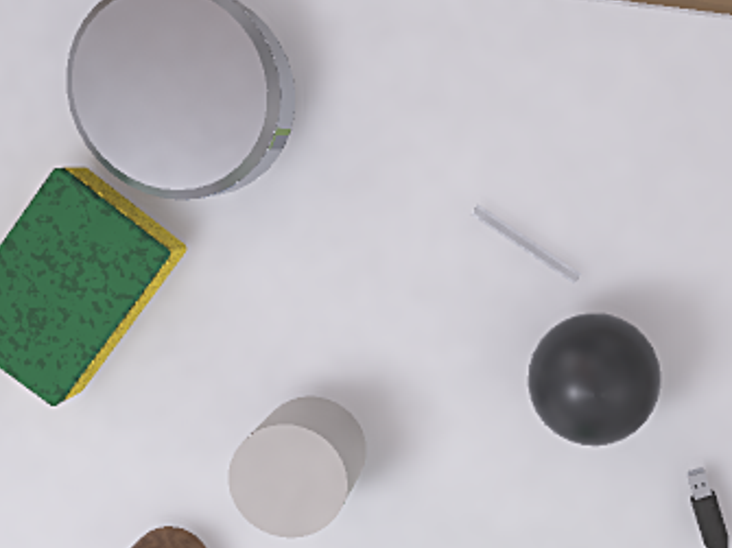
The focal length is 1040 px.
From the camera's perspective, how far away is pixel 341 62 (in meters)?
0.461

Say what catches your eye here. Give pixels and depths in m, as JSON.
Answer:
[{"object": "sponge", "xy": [66, 284], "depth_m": 0.463}, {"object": "ball", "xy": [595, 378], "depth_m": 0.403}, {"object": "plug", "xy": [709, 514], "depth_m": 0.445}, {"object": "cylinder", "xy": [298, 468], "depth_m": 0.434}, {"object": "can", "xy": [180, 88], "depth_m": 0.437}]

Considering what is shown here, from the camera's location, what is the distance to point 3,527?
0.513 m

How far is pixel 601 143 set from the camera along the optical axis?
0.446 meters

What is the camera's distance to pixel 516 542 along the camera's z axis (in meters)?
0.474

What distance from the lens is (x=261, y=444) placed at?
1.429ft

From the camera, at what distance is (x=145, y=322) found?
48.9 cm

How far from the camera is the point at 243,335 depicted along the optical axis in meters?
0.483

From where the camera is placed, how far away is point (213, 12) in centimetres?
43.2
